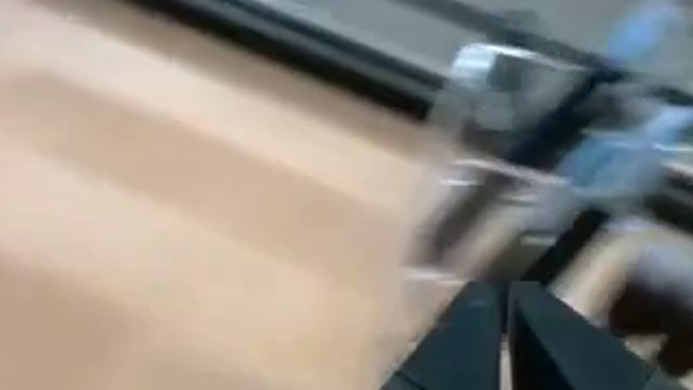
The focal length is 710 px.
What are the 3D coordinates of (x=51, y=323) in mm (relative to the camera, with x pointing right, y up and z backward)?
(-105, -47, -273)

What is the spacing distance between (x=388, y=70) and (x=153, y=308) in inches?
5.96

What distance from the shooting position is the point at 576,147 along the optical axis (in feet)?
0.75

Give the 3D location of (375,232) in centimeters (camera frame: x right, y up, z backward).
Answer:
(1.4, -1.6, -30.6)

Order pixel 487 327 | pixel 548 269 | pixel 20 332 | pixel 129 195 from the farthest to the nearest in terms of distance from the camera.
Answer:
pixel 129 195
pixel 20 332
pixel 548 269
pixel 487 327

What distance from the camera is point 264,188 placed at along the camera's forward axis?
0.32 metres

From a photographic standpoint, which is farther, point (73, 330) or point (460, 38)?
point (460, 38)

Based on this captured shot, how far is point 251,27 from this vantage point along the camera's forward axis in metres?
0.35

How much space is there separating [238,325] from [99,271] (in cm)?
5.8

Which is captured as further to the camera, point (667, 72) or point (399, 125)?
point (399, 125)

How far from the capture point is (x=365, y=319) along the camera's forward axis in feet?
0.93

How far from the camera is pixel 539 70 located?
25.8cm

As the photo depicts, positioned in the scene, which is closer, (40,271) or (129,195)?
(40,271)

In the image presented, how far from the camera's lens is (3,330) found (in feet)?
0.89

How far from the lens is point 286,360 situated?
10.67 inches

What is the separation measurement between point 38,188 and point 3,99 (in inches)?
2.05

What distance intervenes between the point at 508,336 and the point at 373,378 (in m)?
0.18

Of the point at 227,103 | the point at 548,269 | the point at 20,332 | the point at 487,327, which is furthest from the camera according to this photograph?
the point at 227,103

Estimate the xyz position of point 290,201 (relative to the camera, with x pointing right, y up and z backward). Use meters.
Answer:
(-0.023, -0.003, -0.312)

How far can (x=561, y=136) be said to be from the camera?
0.23m

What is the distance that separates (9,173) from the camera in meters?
0.31

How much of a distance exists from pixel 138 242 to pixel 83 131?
0.06 m

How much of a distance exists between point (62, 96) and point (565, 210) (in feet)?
0.76
